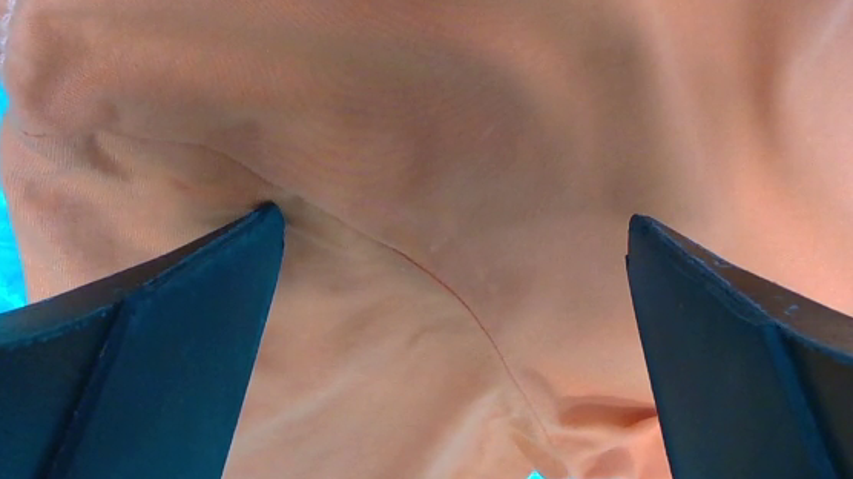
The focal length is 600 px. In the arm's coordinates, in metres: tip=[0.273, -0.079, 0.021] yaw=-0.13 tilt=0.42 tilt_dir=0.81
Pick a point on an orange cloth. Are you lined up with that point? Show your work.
Orange cloth: pixel (470, 23)
Where the gripper would land: (442, 197)
Error right in the picture ~ 0.008 m
Error up in the picture ~ 0.048 m
Picture right, in the arm's axes = (cos(yaw), sin(yaw)) = (cos(-0.13), sin(-0.13)) = (0.992, -0.130)
Picture up, in the arm's axes = (-sin(yaw), cos(yaw)) = (0.130, 0.992)
Move = error right * picture right + error up * picture up = 0.008 * (0.992, -0.130) + 0.048 * (0.130, 0.992) = (0.014, 0.047) m
Target = tip + move = (0.273, -0.079) + (0.014, 0.047) = (0.287, -0.032) m
Distance to move = sqrt(0.014**2 + 0.047**2) = 0.049 m
Lined up (within 0.02 m)? 0.049 >= 0.02, so no
